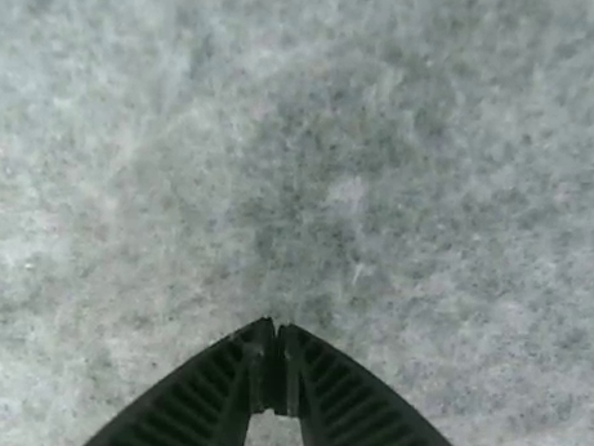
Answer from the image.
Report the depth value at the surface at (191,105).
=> 126 mm
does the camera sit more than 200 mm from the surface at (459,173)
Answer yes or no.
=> no
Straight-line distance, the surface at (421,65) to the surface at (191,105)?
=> 50 mm
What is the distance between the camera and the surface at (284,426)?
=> 143 mm
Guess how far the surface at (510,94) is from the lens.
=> 127 mm
